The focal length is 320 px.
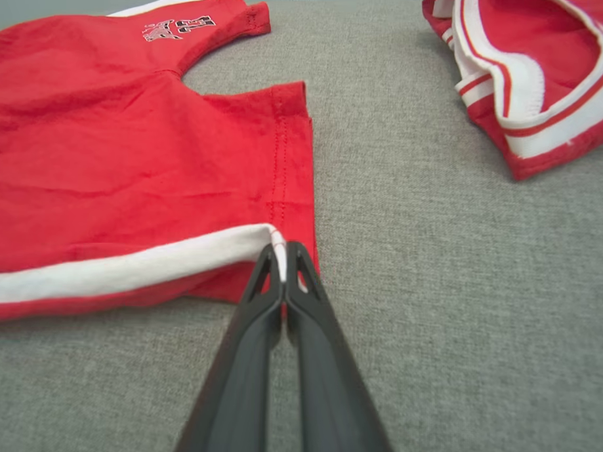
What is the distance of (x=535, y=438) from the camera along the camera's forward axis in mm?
95

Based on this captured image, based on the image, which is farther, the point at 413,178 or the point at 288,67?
the point at 288,67

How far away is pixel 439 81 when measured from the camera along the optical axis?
0.605 feet

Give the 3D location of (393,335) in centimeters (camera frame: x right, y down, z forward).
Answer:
(3.0, 3.6, 11.0)

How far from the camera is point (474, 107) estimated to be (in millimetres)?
158

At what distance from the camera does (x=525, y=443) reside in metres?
0.094

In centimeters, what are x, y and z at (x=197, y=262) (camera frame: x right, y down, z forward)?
(-3.7, 1.3, 11.2)

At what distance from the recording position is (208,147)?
14.6cm

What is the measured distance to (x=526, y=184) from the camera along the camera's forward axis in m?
0.140

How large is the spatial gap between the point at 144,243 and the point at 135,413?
0.062 metres

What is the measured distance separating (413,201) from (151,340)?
0.374ft

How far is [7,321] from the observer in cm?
11.5

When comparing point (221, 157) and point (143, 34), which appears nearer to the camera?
point (221, 157)

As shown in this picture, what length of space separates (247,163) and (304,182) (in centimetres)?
2.8

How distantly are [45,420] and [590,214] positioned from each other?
8.34 inches

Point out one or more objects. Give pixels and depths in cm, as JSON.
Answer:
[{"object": "garment", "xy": [68, 187], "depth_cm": 14.4}]

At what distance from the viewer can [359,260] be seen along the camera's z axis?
12.4 centimetres
